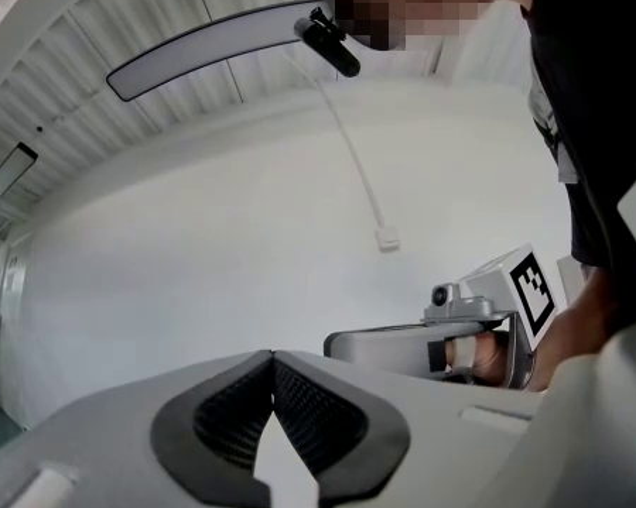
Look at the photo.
Report the depth value at the spot at (257, 202).
(1) 71.6 cm (2) 107.5 cm (3) 161.3 cm (4) 242.0 cm
(2)
Taking 60 cm as the threshold, is the spot at (277, 281) beyond it from the camera?
(1) Yes (2) No
(1)
How far away does the spot at (218, 78) sit from the point where this was shot?
(1) 249.8 cm (2) 113.9 cm (3) 548.1 cm
(2)
At what distance from the camera does the spot at (324, 75) appear?
(1) 242.0 cm (2) 135.8 cm
(2)
